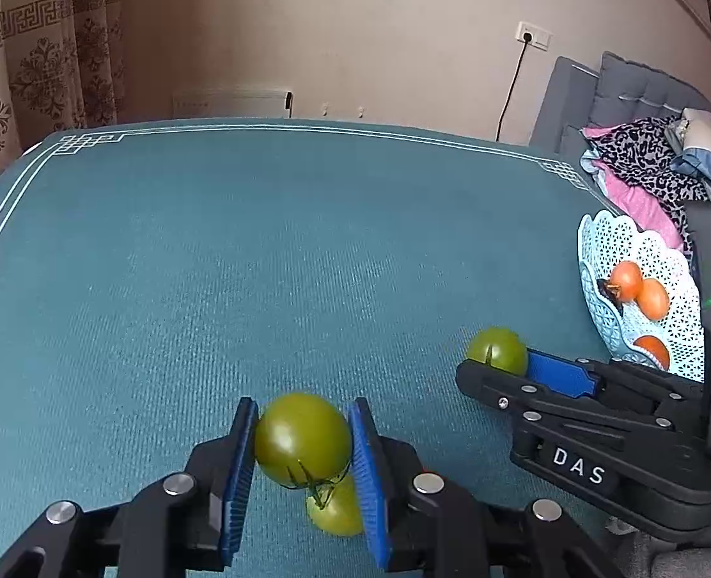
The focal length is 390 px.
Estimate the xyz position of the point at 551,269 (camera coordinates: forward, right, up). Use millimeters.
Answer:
(340, 186, 21)

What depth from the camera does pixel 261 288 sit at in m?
0.24

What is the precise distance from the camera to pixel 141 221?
261 mm

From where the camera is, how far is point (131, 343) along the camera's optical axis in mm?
192

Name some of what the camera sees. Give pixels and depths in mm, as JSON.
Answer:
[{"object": "teal table cover", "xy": [177, 277], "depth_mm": 232}, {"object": "smaller green tomato", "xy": [337, 511], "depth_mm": 142}]

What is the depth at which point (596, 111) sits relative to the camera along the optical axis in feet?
4.61

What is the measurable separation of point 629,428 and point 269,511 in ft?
0.50

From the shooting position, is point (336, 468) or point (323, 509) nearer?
point (336, 468)

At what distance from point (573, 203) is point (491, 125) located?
1.30 m

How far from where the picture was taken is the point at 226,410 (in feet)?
0.60

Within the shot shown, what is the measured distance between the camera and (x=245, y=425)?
0.10 meters

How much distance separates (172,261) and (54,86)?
519 millimetres

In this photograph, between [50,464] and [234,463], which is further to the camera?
[50,464]

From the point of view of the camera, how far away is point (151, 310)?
0.21 metres

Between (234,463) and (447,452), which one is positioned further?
(447,452)

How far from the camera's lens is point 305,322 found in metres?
0.23

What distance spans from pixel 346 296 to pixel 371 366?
0.05 metres

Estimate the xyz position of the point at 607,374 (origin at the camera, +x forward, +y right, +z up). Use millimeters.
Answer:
(175, 136, -42)
